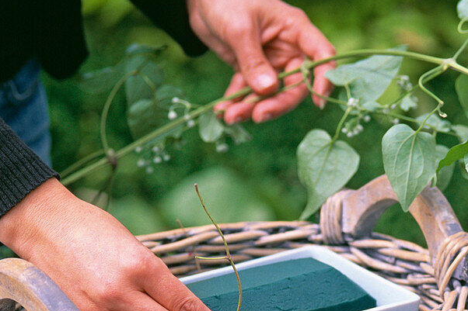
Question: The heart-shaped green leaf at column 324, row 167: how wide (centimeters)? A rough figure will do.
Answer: Probably around 5 centimeters.

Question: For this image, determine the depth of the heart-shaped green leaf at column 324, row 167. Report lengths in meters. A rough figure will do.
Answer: I'd estimate 0.85 meters.

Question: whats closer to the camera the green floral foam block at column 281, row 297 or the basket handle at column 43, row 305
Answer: The basket handle, it seems.

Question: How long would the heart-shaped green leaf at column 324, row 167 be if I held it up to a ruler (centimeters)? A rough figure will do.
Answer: I make the heart-shaped green leaf at column 324, row 167 about 7 centimeters.

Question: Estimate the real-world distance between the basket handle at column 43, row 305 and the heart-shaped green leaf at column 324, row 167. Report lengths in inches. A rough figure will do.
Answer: About 11 inches, straight-line.

